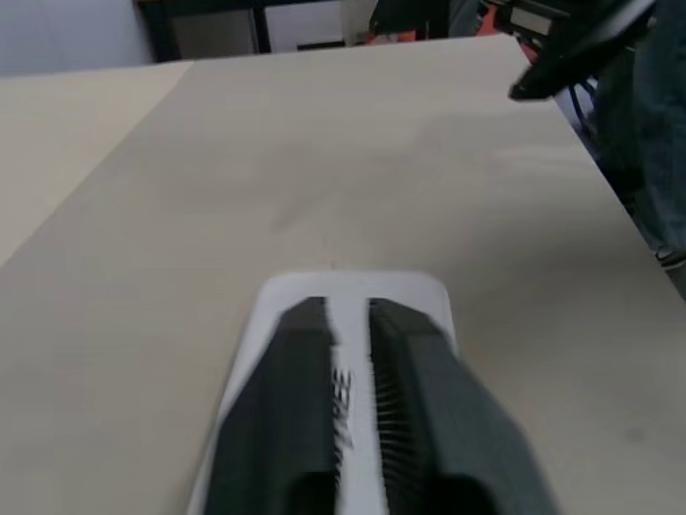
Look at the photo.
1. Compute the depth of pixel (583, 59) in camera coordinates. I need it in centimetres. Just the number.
23.2
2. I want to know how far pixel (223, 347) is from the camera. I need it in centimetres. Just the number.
25.7
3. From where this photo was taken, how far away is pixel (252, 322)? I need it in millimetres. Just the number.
263
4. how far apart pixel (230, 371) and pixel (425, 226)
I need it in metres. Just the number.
0.162
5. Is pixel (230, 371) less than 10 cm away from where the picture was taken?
No
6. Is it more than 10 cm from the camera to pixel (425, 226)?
Yes
